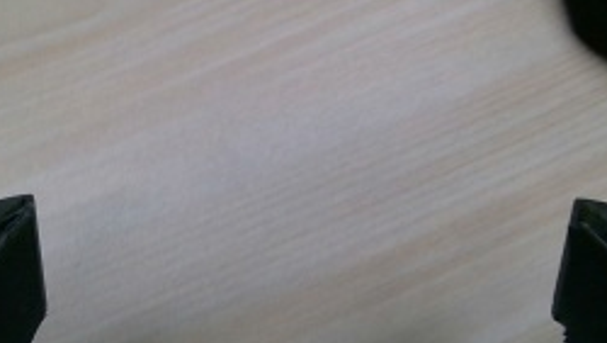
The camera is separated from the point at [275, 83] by 5.7 in.
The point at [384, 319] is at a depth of 4.8 in.
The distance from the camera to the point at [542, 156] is 5.6 in.
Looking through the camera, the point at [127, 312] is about 4.5 in away.
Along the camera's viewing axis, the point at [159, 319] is 4.5 in out.
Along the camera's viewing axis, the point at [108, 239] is 4.8 in out.
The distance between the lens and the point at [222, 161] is 5.3 in.
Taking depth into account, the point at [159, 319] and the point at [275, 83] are 2.7 in apart.
